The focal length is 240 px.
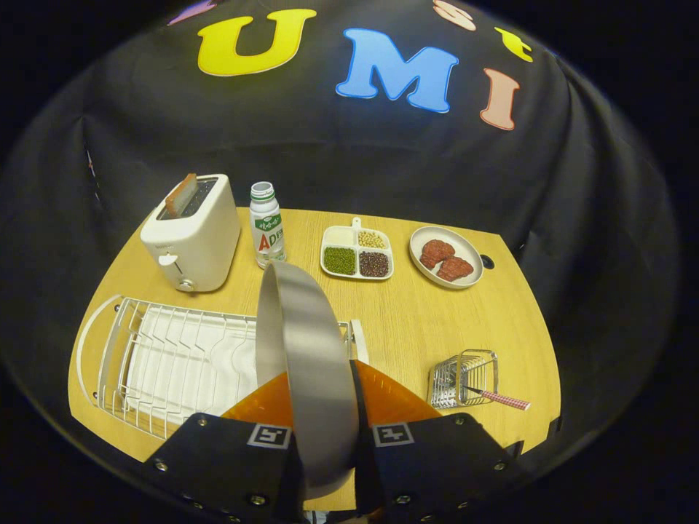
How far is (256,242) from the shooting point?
402 mm

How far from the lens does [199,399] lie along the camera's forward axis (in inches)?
10.01

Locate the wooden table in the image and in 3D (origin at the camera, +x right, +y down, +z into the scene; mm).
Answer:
[414, 327], at (126, 142, 427)

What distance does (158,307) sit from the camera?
0.34 metres

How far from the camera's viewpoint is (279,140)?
1.792 feet

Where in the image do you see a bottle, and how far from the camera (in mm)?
(266, 223), 371 mm

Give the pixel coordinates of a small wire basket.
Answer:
(463,378)

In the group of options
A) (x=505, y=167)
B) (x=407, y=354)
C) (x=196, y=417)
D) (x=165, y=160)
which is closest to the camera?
(x=196, y=417)

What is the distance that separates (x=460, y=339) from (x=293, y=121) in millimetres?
705

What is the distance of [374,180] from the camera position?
708 mm

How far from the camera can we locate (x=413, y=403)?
8.3 cm

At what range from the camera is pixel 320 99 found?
1.539ft

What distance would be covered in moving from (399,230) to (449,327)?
12.93 inches

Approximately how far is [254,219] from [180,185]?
0.594 feet

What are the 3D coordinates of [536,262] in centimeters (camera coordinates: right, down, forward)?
(82.8, -1.0, 81.4)

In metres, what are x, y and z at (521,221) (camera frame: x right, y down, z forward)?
(0.761, -0.212, 0.836)

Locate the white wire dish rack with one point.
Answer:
[167,360]

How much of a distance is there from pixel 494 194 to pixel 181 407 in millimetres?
1163

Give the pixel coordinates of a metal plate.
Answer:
[307,348]

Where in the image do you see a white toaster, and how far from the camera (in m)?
(193, 233), 0.297 m

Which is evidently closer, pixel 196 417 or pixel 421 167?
pixel 196 417

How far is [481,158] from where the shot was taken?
663 millimetres

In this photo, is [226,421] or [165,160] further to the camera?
[165,160]
